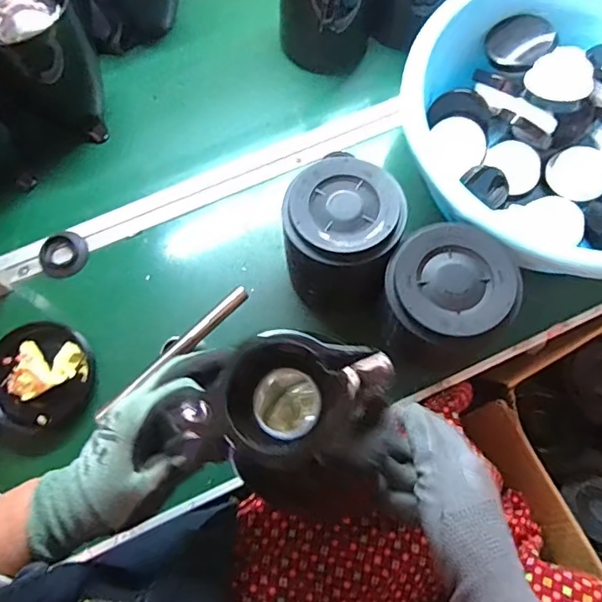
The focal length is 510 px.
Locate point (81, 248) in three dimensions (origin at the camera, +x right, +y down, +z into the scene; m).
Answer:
(-0.266, -0.064, 0.611)

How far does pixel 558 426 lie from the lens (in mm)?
766

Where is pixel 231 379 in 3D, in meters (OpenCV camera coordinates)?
(-0.043, 0.047, 0.314)

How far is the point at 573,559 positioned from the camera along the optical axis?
0.557 metres

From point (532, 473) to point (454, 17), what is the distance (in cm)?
51.4

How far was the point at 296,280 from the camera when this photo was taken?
597 mm

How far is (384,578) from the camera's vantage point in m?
0.453

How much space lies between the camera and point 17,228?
0.629m

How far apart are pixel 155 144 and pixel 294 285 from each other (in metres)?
0.281

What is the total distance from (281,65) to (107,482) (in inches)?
23.75

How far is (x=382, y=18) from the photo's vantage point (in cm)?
68.5

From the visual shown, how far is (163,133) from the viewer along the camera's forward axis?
68.1 centimetres

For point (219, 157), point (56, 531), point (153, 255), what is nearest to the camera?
point (56, 531)

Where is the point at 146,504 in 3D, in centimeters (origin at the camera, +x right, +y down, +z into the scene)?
(-10.1, 13.1, 33.8)

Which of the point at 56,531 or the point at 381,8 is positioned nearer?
the point at 56,531

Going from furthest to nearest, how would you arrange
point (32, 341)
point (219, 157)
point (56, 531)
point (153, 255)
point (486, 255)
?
1. point (219, 157)
2. point (153, 255)
3. point (32, 341)
4. point (486, 255)
5. point (56, 531)

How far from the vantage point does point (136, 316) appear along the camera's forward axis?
59.6cm

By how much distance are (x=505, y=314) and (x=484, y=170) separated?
0.236 meters

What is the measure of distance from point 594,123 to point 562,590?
50.4 centimetres

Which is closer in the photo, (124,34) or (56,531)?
(56,531)

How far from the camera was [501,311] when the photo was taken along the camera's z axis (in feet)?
1.527

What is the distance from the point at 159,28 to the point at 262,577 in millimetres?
692

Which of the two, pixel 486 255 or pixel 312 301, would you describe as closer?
pixel 486 255
